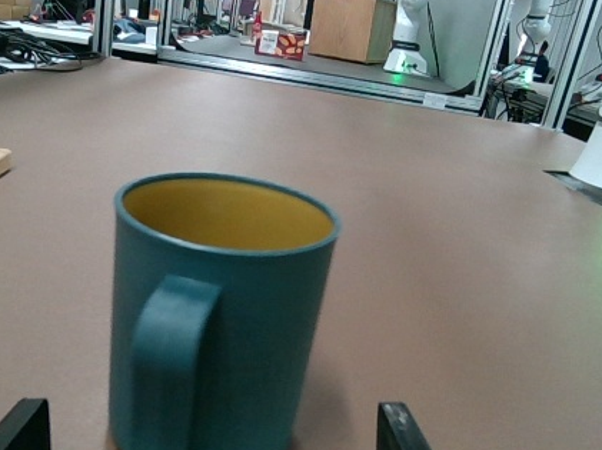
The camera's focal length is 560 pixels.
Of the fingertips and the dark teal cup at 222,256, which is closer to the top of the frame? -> the dark teal cup at 222,256
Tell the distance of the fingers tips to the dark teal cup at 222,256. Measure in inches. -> 1.8 inches
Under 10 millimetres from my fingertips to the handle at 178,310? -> no
